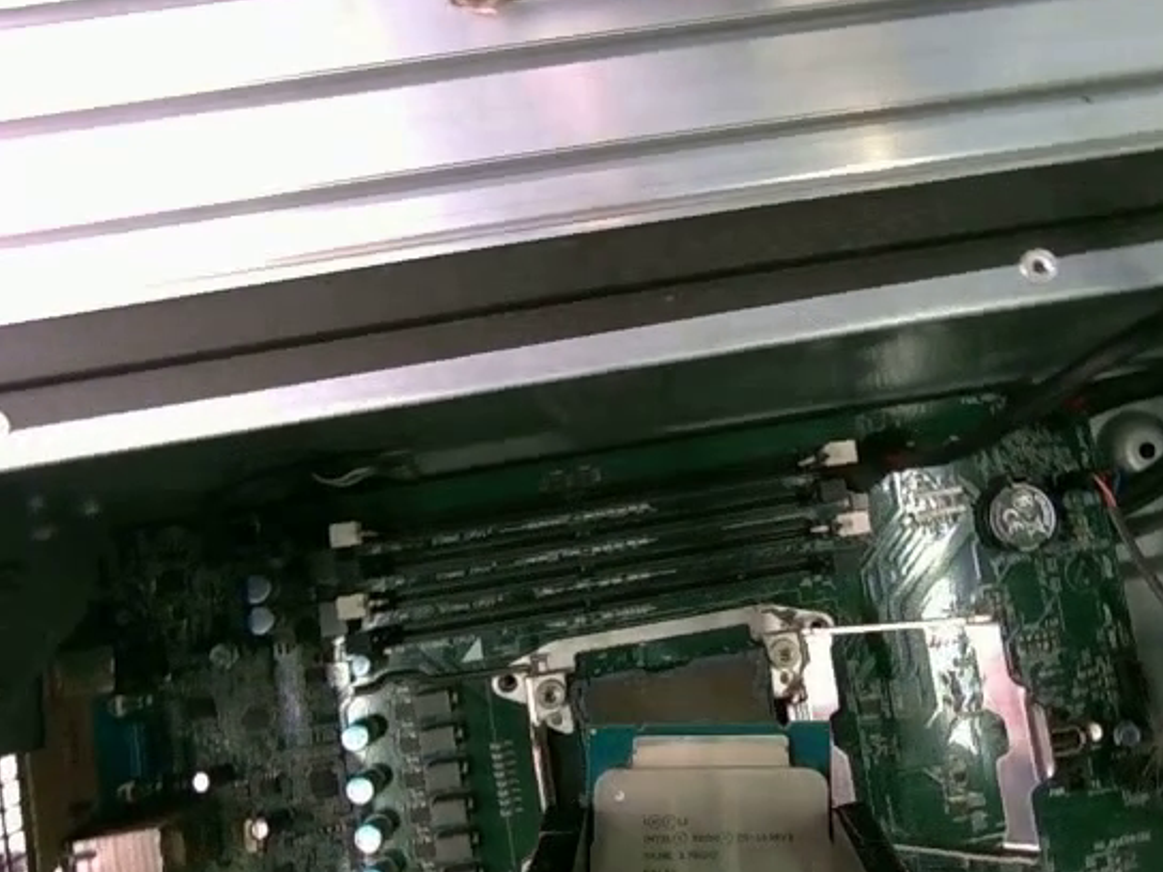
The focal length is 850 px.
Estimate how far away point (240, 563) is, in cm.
25.2
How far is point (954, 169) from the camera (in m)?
0.29
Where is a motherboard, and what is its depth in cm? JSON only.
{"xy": [368, 665], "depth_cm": 24.3}
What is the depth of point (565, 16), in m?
0.29
